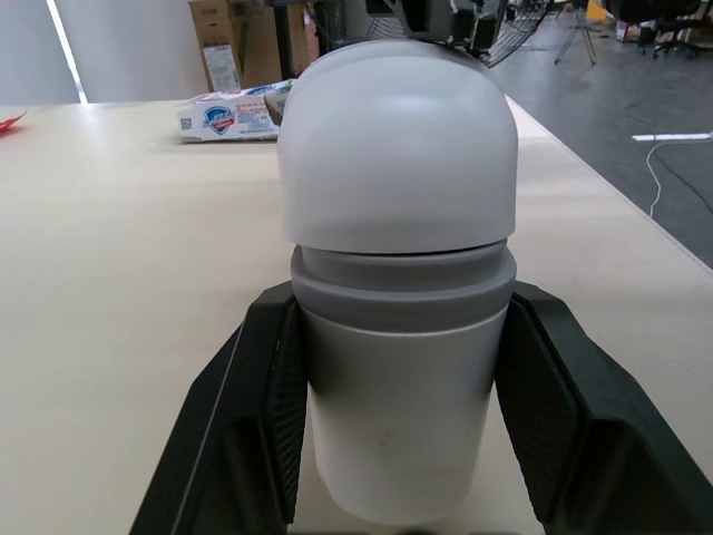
Is it the case that point (267, 98) is closer to the camera than the case at (396, 167)? Yes or no? no
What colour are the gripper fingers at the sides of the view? Black
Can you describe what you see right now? My black gripper fingers are on either side of a white roll-on style bottle with a grey collar, above a pale table with a Safeguard-style soap package, cardboard boxes and an office floor behind it.
Give the depth of point (325, 71) relative to the camera. Answer in a sentence. Point (325, 71) has a depth from the camera of 7.5 centimetres.
What distance separates point (480, 431) from the camera? Answer in a sentence. In camera coordinates, point (480, 431) has a depth of 9.3 centimetres.
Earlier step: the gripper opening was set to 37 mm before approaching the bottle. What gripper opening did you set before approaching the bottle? 37 mm
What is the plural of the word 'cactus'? Cacti or cactuses
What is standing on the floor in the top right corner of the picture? A black office chair
